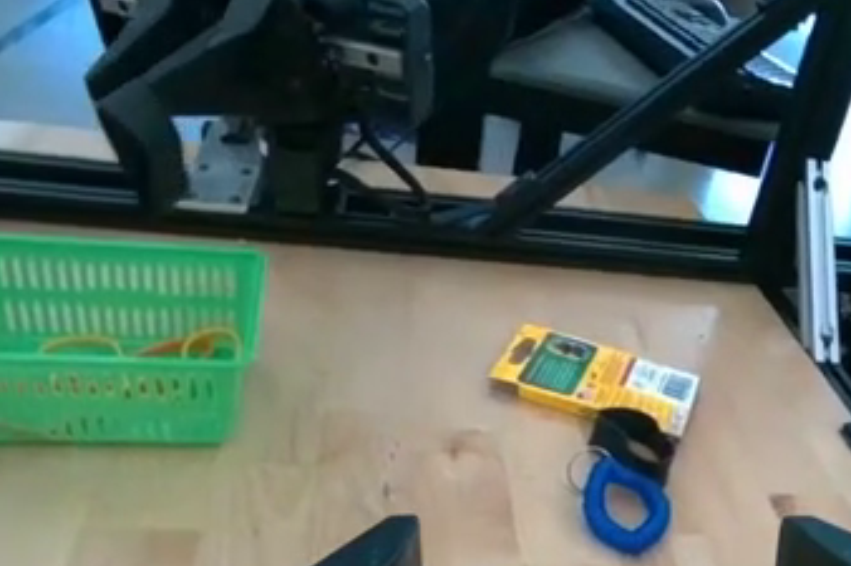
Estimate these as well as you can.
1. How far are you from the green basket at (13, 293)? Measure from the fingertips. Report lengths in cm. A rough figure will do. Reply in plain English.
roughly 43 centimeters
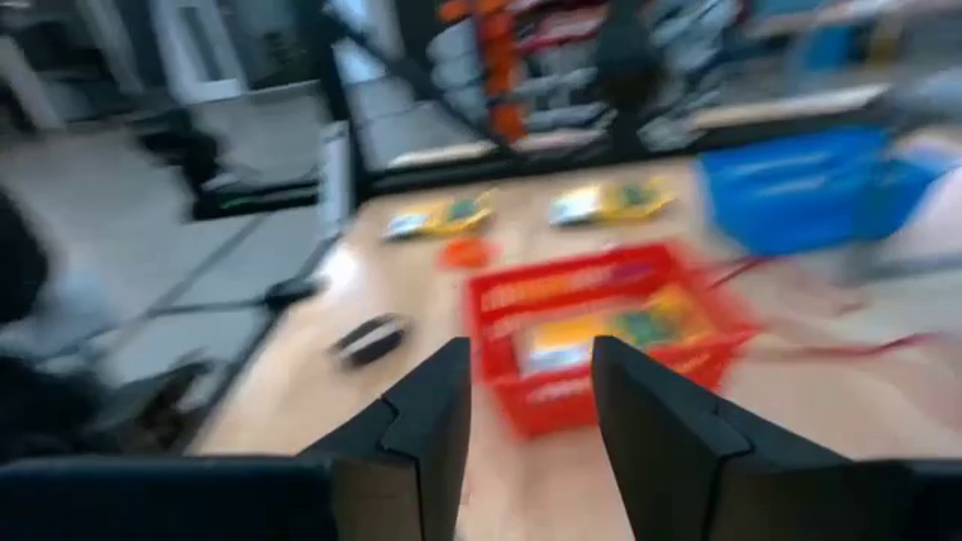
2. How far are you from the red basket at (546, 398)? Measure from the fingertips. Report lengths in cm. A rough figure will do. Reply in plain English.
roughly 16 centimeters
